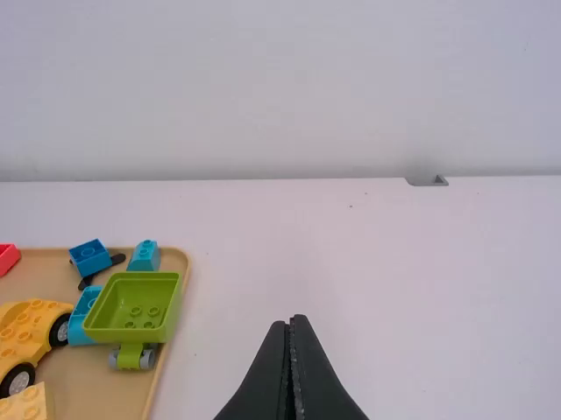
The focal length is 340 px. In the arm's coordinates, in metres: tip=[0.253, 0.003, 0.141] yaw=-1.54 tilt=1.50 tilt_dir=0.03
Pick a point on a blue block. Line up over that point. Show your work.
Blue block: at (90, 255)
Spot straight below the gripper: below the image
Offset right in the image ≈ -0.209 m
Offset up in the image ≈ 0.224 m
Image right, in the arm's axes = (cos(yaw), sin(yaw)) = (cos(-1.54), sin(-1.54)) = (0.031, -1.000)
Image up, in the arm's axes = (-sin(yaw), cos(yaw)) = (1.000, 0.031)
Move = offset right × image right + offset up × image up = -0.209 × (0.031, -1.000) + 0.224 × (1.000, 0.031) = (0.218, 0.216) m
Target = tip + move = (0.253, 0.003) + (0.218, 0.216) = (0.471, 0.219) m
Length of the move = √(0.218² + 0.216²) = 0.307 m
Lined up before the move (within 0.02 m)? 0.307 ≥ 0.02, so no
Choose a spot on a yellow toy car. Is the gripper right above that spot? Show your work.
Yellow toy car: at (33, 325)
Spot straight below the gripper: below the image
Offset right in the image ≈ -0.213 m
Offset up in the image ≈ 0.133 m
Image right, in the arm's axes = (cos(yaw), sin(yaw)) = (cos(-1.54), sin(-1.54)) = (0.031, -1.000)
Image up, in the arm's axes = (-sin(yaw), cos(yaw)) = (1.000, 0.031)
Move = offset right × image right + offset up × image up = -0.213 × (0.031, -1.000) + 0.133 × (1.000, 0.031) = (0.126, 0.217) m
Target = tip + move = (0.253, 0.003) + (0.126, 0.217) = (0.379, 0.220) m
Length of the move = √(0.126² + 0.217²) = 0.251 m
Lined up (within 0.02 m)? 0.251 ≥ 0.02, so no
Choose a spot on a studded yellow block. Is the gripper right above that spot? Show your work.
Studded yellow block: at (31, 404)
Spot straight below the gripper: below the image
Offset right in the image ≈ -0.179 m
Offset up in the image ≈ 0.074 m
Image right, in the arm's axes = (cos(yaw), sin(yaw)) = (cos(-1.54), sin(-1.54)) = (0.031, -1.000)
Image up, in the arm's axes = (-sin(yaw), cos(yaw)) = (1.000, 0.031)
Move = offset right × image right + offset up × image up = -0.179 × (0.031, -1.000) + 0.074 × (1.000, 0.031) = (0.068, 0.181) m
Target = tip + move = (0.253, 0.003) + (0.068, 0.181) = (0.321, 0.184) m
Length of the move = √(0.068² + 0.181²) = 0.193 m
Lined up (within 0.02 m)? 0.193 ≥ 0.02, so no
